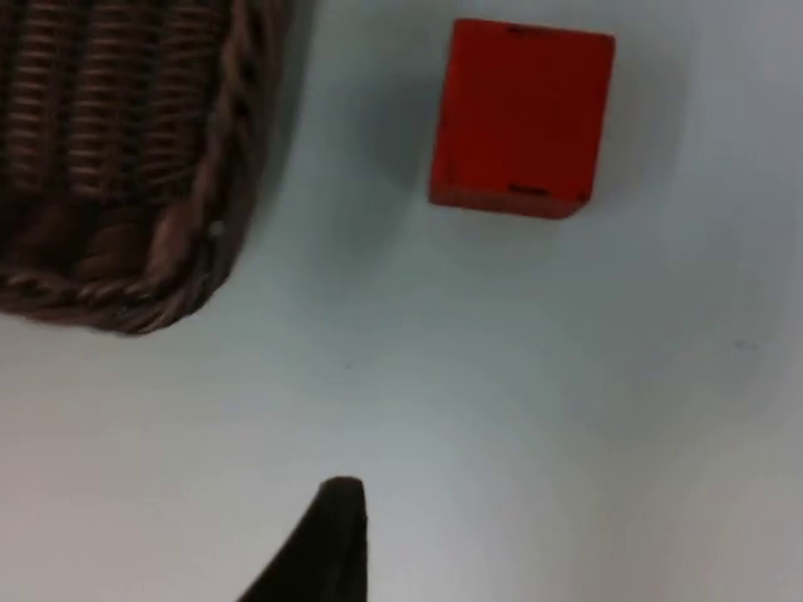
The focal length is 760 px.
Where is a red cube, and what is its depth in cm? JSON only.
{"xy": [522, 116], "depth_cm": 22.6}
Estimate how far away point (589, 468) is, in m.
0.274
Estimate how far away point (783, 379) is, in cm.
27.2
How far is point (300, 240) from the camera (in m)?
0.278
